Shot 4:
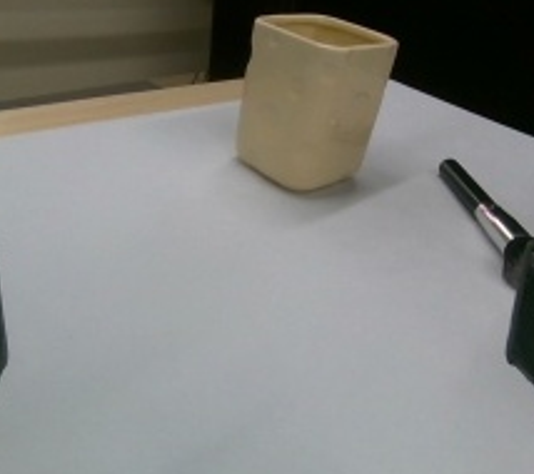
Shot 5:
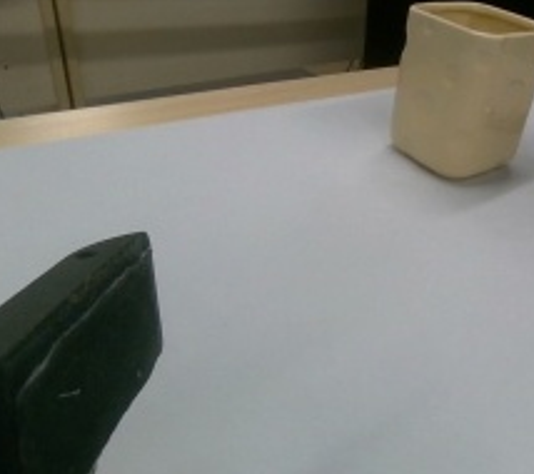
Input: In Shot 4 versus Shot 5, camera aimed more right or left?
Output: right
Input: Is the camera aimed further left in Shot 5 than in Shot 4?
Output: yes
